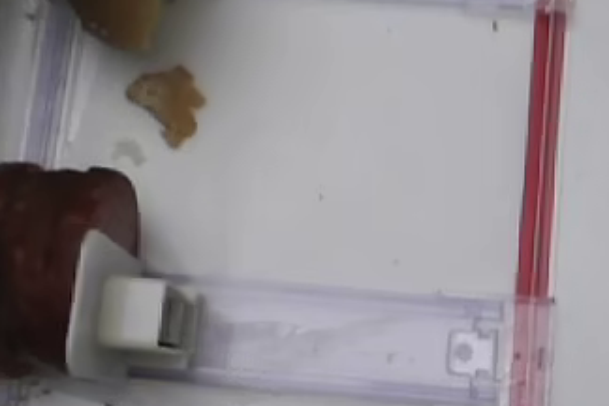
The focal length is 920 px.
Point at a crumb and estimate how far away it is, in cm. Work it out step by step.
Pixel: (170, 96)
Edges: (148, 73), (197, 128)
Size in the image = √((197 - 148)² + (128 - 73)²) = 74 px
Physical size ≈ 2.5 cm
Depth = focal length × physical size / size in the image = 920 × 2.5 / 74 = 31.1 cm
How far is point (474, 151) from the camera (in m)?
0.296
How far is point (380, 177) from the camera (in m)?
0.296
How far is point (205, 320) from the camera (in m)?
0.291
